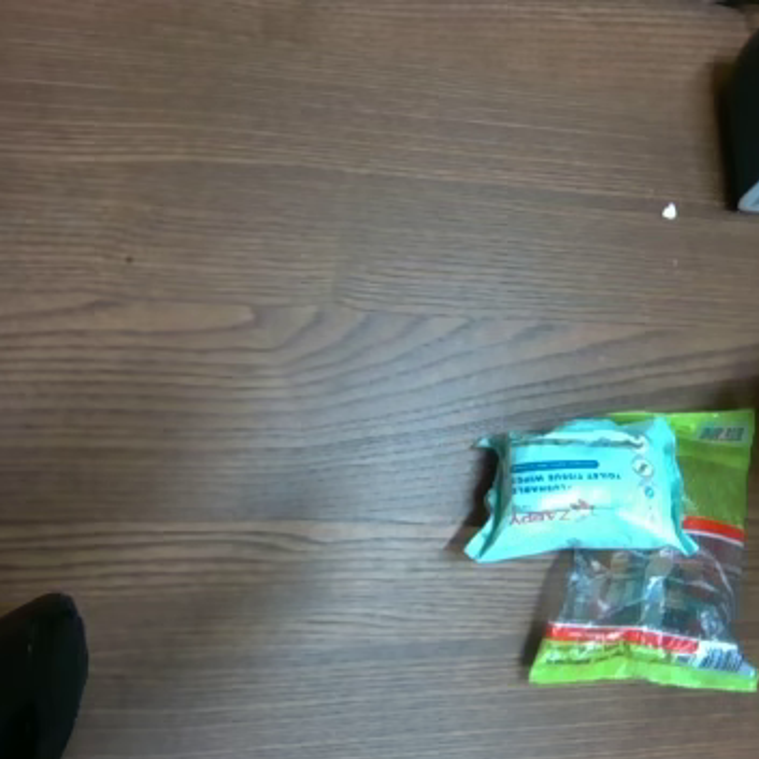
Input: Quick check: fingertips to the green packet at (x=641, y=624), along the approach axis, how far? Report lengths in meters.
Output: 0.234
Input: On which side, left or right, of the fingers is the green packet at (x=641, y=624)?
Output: right
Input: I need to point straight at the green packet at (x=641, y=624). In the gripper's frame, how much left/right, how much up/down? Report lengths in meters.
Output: right by 0.116, down by 0.230
